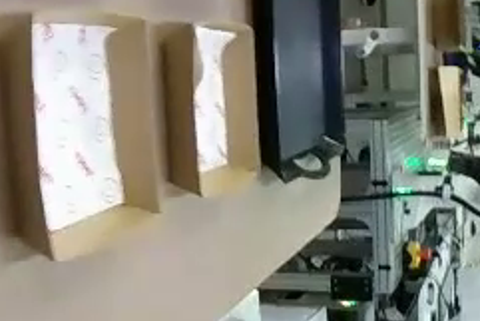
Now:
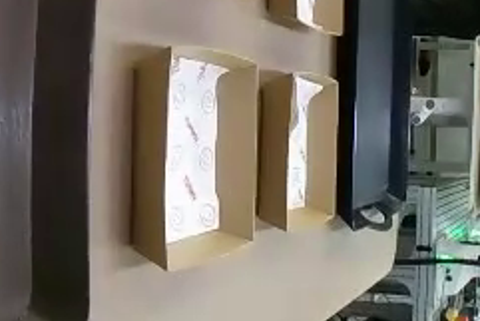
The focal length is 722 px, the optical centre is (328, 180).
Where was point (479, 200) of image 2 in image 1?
[431, 129]
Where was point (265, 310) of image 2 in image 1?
[191, 279]
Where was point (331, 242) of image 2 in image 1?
[261, 198]
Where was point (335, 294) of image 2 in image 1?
[273, 249]
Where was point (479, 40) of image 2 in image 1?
out of view
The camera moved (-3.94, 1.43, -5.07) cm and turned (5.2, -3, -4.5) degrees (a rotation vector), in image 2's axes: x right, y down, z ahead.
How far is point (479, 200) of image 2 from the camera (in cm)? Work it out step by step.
Same point in image 1: (431, 129)
Lens distortion: small
Corrected for the turn = (431, 129) rotated by (-5.2, 3, 4.5) degrees = (471, 204)
Parallax in x = 471 - 479 = -8 px, too small to triangulate
Depth ≈ 239.5 cm
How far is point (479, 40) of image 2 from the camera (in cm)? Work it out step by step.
Same point in image 1: out of view, so can't triangulate
Depth ≈ 247.2 cm
